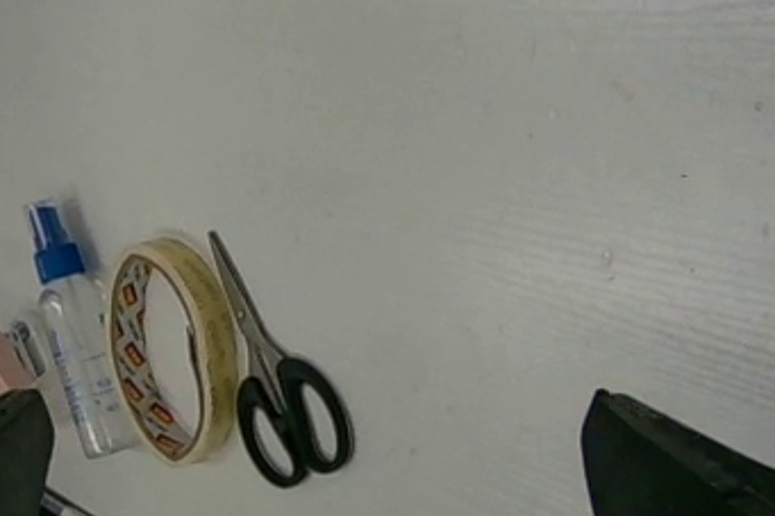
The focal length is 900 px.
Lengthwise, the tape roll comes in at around 104 mm.
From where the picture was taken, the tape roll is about 400 mm away.
